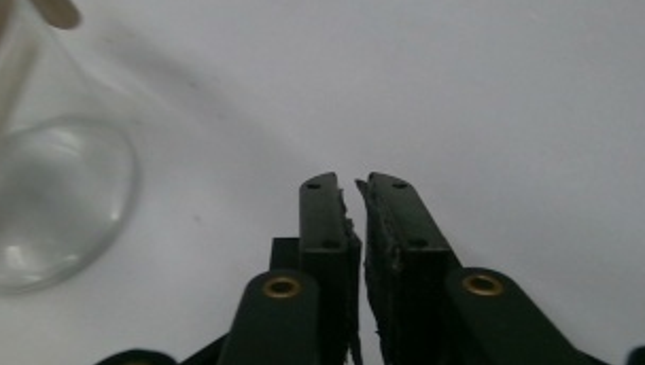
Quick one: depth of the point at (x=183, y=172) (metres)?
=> 0.180 metres
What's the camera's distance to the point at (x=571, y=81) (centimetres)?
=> 18.7 centimetres
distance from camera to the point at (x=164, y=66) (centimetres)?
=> 20.7 centimetres
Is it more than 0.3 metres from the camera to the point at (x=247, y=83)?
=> nope
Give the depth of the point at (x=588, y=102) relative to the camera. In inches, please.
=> 7.1 inches
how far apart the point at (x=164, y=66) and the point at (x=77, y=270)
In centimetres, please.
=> 9.6 centimetres
